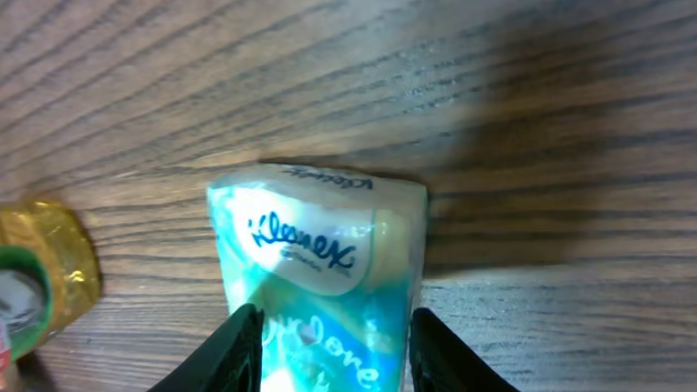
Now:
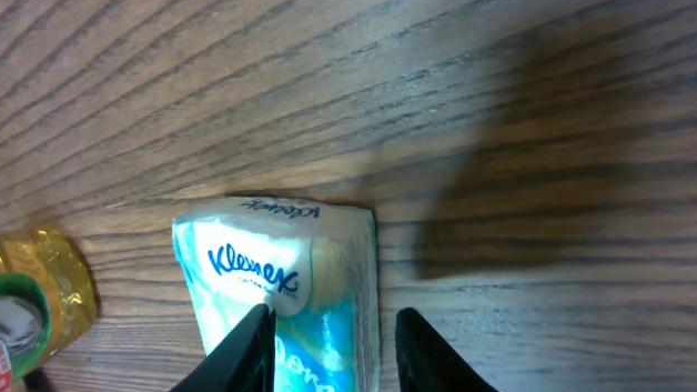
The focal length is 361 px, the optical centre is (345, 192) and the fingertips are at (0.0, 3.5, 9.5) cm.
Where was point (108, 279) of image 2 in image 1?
[113, 255]
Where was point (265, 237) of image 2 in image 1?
[318, 206]
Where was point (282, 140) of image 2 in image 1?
[320, 102]
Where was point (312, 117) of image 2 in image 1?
[357, 76]
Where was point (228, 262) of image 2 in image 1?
[270, 233]
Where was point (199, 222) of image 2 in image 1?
[239, 187]
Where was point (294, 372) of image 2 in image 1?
[332, 354]
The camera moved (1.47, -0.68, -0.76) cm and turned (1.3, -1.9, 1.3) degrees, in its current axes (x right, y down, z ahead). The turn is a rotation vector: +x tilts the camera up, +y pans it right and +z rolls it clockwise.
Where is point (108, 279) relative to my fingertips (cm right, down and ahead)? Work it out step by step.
Match in image 1: (113, 255)
Lens distortion: small
With the camera's turn undone = (113, 255) rotated by (-1.3, 1.9, -1.3) degrees = (130, 267)
Parallax in x = 130 - 108 = 22 px
Pixels from centre = 130 - 345 = -215 px
Depth = (focal length · move right - pixels from centre · move ahead) / parallax = (361 · 1.47 - (-215) · (-0.76)) / 22 = (530.67 - 163.4) / 22 = 367.27 / 22 = 16.7 cm
Right of the camera ≈ -11.1 cm
Down from the camera ≈ 4.1 cm
From the fingertips = (right, down, depth) - fingertips = (-11.1, 4.1, 16.7) - (0.0, 3.5, 9.5) = (-11.1, 0.6, 7.2) cm
Between the fingers? no
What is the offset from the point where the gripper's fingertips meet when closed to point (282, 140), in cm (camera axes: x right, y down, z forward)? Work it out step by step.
Match in image 1: (320, 102)
Lens distortion: small
With the camera's turn undone = (320, 102) rotated by (-1.3, 1.9, -1.3) degrees = (330, 111)
Parallax in x = 330 - 282 = 48 px
Pixels from centre = 330 - 345 = -15 px
Depth = (focal length · move right - pixels from centre · move ahead) / parallax = (361 · 1.47 - (-15) · (-0.76)) / 48 = (530.67 - 11.4) / 48 = 519.27 / 48 = 10.8 cm
Right of the camera = (x - centre x) · depth / focal length = (282 - 345) · 10.8 / 361 = -1.9 cm
Down from the camera = (y - centre y) · depth / focal length = (140 - 192) · 10.8 / 361 = -1.6 cm
From the fingertips = (right, down, depth) - fingertips = (-1.9, -1.6, 10.8) - (0.0, 3.5, 9.5) = (-1.9, -5.1, 1.3) cm
Between the fingers? no
